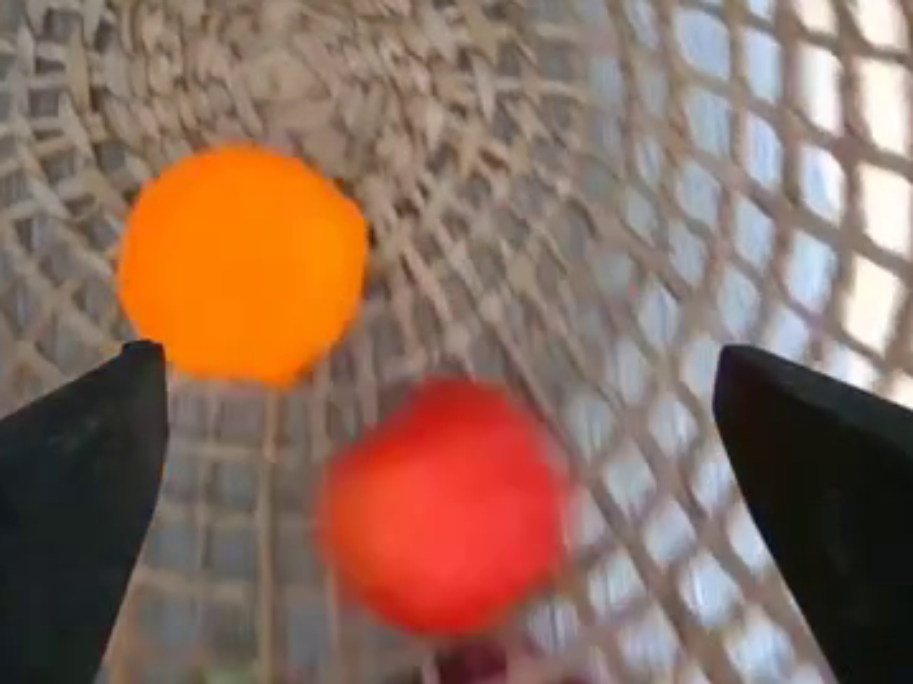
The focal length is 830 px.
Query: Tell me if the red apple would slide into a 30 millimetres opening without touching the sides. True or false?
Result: false
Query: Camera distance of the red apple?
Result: 206 millimetres
